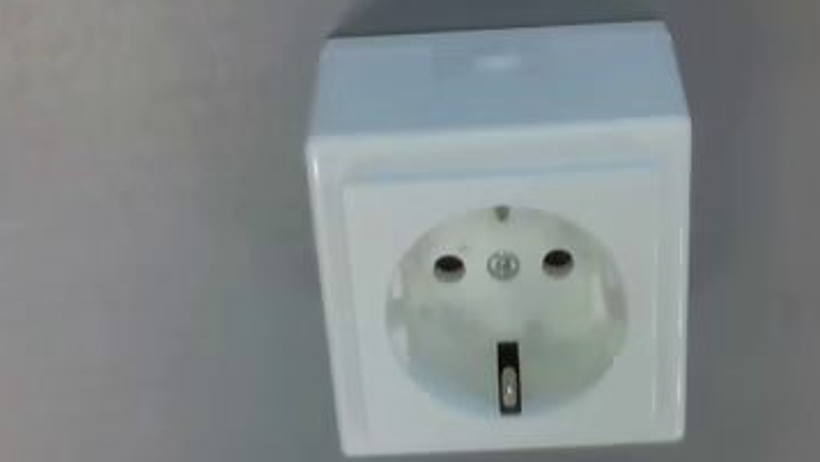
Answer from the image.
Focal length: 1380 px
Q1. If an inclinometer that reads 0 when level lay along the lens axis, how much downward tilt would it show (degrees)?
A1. 65

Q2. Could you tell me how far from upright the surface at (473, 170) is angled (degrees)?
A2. 64

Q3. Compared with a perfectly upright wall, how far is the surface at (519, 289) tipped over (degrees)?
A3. 85

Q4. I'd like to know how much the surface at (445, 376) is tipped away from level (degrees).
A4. 61

